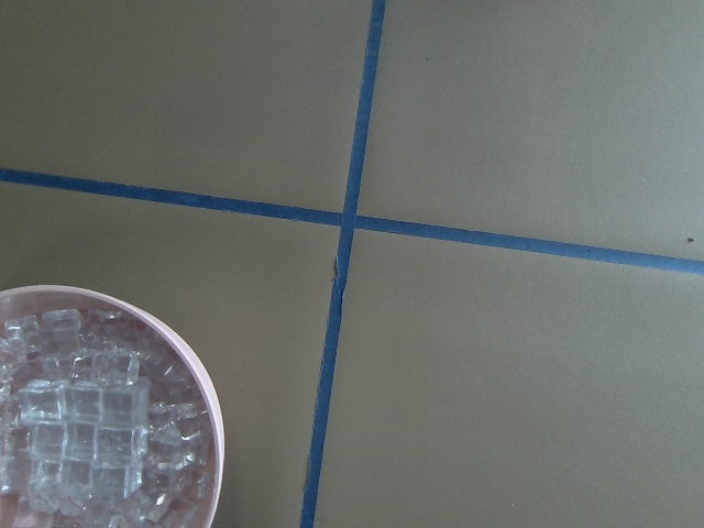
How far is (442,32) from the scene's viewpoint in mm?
395

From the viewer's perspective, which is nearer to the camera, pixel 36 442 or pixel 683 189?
pixel 36 442

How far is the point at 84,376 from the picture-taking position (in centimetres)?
33.4

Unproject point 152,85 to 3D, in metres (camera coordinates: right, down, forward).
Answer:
(-0.156, -0.137, 0.394)

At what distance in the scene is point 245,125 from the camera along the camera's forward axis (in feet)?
1.289

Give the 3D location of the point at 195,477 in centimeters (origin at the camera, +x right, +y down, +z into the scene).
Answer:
(-10.3, 14.1, 33.3)

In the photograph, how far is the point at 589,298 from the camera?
0.389 m

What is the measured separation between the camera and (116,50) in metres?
0.395

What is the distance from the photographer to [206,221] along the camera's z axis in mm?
391

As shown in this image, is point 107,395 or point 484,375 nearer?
point 107,395

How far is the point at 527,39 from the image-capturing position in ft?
1.295

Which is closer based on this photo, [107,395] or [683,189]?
[107,395]

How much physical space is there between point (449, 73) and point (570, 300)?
0.199 m

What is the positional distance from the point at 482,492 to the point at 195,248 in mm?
287

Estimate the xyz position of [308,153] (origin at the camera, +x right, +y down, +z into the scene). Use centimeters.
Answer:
(-3.5, -8.4, 39.2)

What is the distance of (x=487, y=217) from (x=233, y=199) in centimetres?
19.6

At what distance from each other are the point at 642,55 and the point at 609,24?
0.035m

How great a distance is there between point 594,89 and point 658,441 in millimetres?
275

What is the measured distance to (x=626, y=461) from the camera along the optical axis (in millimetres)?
386

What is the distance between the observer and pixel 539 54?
1.294ft

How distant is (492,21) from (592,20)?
0.256 feet
